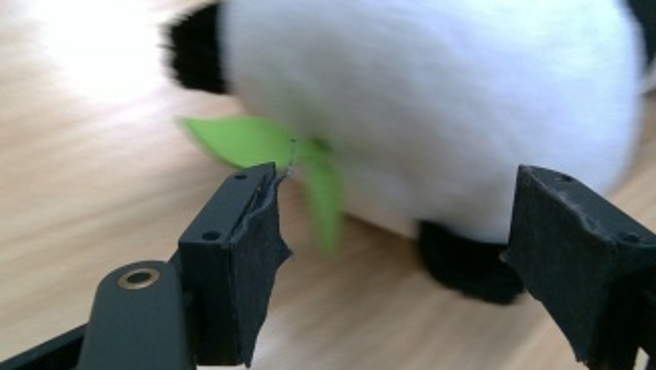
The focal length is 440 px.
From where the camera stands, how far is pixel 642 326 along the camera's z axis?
0.067 meters

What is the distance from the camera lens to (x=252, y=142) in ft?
0.447

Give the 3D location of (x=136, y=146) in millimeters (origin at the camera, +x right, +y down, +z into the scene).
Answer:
(-79, -16, 184)

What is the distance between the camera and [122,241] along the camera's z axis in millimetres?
156

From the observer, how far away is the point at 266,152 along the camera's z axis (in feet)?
0.442

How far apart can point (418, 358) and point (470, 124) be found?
0.081 metres

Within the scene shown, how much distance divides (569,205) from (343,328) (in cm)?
9.3

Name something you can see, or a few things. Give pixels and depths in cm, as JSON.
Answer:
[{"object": "green felt leaf", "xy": [270, 144], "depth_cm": 13.6}]

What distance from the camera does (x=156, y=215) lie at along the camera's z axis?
16.5cm

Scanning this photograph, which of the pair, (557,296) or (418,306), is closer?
(557,296)

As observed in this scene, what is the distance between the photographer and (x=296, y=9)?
0.116 metres

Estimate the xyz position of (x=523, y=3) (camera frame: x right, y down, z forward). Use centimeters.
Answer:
(5.0, -4.6, 10.9)

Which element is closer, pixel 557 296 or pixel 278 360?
pixel 557 296

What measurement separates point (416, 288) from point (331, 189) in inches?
2.19

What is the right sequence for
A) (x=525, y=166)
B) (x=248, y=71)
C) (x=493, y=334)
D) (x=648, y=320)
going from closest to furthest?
(x=648, y=320) → (x=525, y=166) → (x=248, y=71) → (x=493, y=334)

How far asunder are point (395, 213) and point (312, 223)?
0.044 meters

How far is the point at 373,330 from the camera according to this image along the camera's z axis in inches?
5.88

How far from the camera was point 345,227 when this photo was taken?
0.175 m
